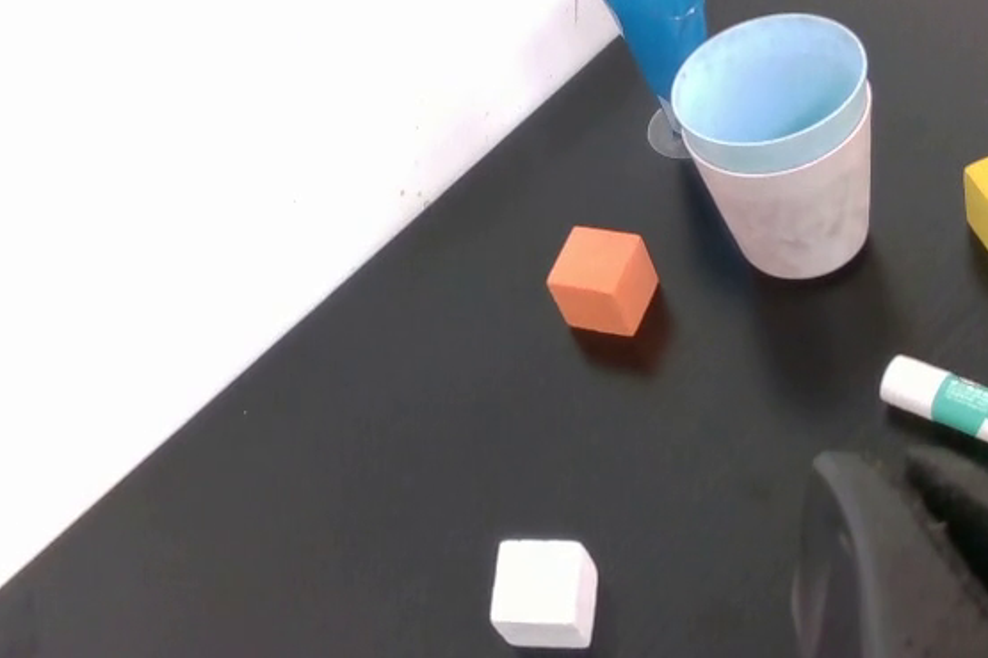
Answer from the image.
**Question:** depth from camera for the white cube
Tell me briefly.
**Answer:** Roughly 43.2 centimetres.

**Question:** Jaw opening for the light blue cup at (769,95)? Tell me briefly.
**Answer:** Something like 7.8 centimetres.

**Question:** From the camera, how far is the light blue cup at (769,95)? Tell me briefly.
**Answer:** 49.0 centimetres from the camera.

